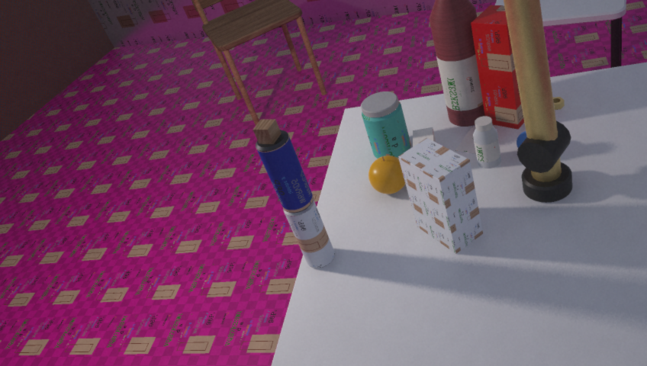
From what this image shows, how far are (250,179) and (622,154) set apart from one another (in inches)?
70.50

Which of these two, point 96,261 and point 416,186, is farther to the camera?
point 96,261

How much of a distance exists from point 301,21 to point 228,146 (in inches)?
27.59

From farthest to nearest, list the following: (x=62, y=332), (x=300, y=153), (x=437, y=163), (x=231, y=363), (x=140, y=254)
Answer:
(x=300, y=153) > (x=140, y=254) > (x=62, y=332) > (x=231, y=363) > (x=437, y=163)

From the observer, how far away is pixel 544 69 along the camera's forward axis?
2.791 feet

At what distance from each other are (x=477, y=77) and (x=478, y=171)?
0.195 m

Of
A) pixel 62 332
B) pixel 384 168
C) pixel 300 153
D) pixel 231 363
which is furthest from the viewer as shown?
pixel 300 153

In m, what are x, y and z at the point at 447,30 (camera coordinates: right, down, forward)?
(0.232, -0.285, 1.086)

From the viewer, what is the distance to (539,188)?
0.963m

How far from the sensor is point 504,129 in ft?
3.834

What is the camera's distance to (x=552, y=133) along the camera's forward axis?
0.912m

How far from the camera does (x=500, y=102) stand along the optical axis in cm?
114.1

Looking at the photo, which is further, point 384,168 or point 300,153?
point 300,153

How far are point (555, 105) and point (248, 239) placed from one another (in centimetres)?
139.6

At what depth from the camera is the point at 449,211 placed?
0.897m

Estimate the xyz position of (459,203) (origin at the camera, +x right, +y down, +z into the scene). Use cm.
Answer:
(21.2, 3.1, 90.2)

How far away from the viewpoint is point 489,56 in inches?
42.86

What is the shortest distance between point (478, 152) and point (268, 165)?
0.422 m

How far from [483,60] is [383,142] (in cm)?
24.6

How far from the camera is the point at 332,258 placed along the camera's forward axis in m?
1.016

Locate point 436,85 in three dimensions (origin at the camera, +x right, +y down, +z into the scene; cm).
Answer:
(53.3, -46.5, 274.9)

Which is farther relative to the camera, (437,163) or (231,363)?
(231,363)

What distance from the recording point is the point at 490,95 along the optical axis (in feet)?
3.758
